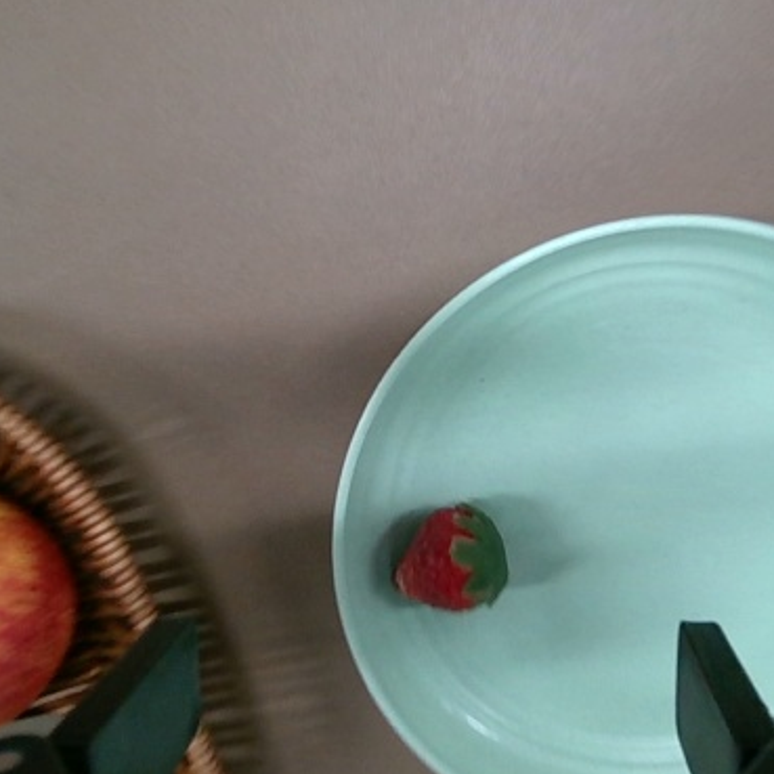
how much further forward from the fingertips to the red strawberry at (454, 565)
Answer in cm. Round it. 7
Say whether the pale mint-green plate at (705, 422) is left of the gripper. no
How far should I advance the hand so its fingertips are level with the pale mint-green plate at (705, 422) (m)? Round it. 0.09
